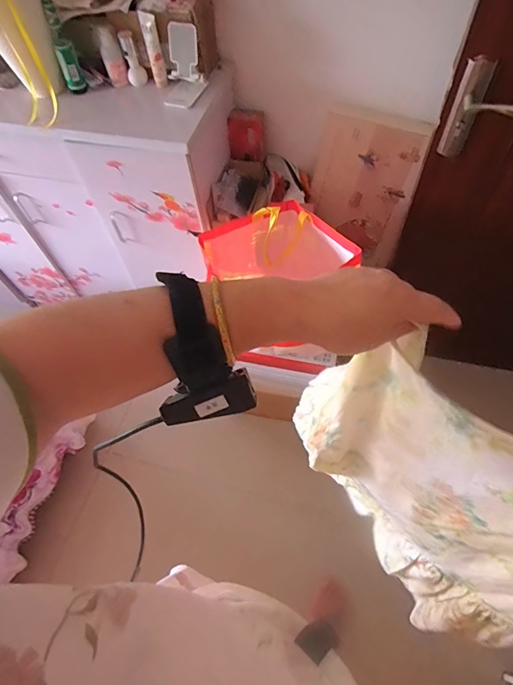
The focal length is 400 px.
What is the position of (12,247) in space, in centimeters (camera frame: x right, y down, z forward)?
(-83.1, -32.5, 138.0)

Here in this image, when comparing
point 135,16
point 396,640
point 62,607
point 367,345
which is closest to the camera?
point 62,607

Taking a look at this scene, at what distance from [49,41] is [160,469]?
1357 millimetres

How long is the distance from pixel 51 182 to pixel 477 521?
1.152 meters

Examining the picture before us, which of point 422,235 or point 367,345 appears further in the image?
point 422,235

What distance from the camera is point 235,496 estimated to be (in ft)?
5.421

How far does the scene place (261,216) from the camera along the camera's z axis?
0.922 m

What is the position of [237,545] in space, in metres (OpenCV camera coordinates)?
(-0.075, 0.784, 1.565)

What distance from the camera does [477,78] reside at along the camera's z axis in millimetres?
727

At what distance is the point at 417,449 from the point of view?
374 millimetres

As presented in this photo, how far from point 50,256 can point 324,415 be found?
1277mm

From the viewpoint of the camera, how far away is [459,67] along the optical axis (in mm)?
720

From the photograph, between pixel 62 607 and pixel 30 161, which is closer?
pixel 62 607

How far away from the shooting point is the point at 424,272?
1142 mm

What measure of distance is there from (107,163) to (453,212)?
32.42 inches

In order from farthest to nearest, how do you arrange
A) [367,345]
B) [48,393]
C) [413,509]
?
[413,509]
[367,345]
[48,393]

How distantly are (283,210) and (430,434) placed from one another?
0.736 m

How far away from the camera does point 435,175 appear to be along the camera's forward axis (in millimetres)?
912

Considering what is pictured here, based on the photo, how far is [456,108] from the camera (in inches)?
30.22

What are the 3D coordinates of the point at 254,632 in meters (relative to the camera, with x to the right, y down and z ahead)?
(-0.001, 0.211, 0.296)

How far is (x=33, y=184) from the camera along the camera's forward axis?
3.541ft

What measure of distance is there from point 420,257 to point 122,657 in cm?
111.3

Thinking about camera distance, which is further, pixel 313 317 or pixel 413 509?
pixel 413 509
